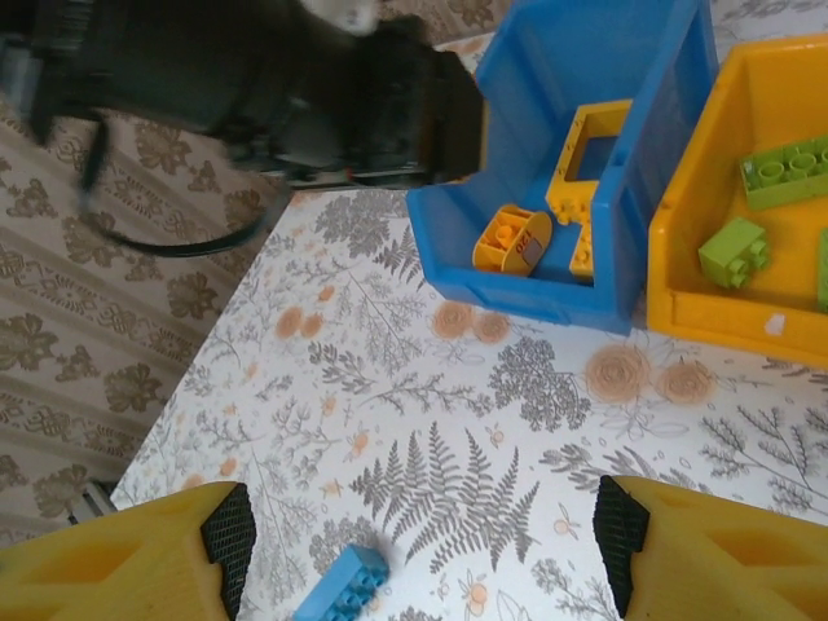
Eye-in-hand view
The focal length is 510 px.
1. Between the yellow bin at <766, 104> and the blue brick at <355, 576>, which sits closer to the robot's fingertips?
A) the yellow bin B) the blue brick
B
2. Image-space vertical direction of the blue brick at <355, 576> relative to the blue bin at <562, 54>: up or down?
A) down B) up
A
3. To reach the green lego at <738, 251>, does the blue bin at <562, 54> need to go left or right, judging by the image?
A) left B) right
B
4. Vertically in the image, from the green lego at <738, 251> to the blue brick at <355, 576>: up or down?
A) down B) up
A
